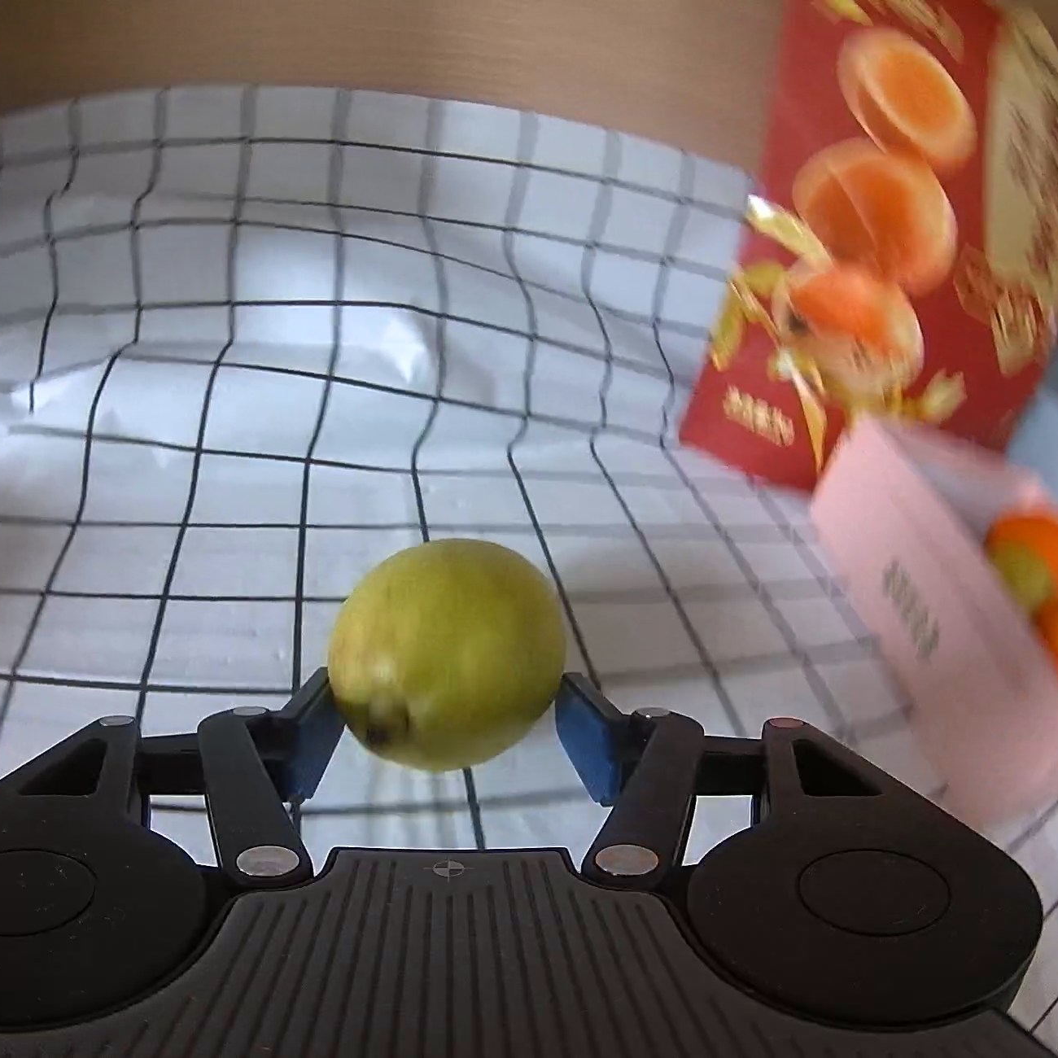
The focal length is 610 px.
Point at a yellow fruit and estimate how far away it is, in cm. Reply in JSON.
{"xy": [446, 648], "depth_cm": 12.0}
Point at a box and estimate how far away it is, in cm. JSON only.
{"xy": [907, 501], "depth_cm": 21.0}
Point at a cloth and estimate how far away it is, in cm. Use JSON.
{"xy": [216, 351], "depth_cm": 24.0}
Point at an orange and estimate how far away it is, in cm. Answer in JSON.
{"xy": [880, 211], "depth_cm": 21.0}
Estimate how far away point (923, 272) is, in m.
0.217
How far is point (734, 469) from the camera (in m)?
0.320
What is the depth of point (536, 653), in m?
0.128
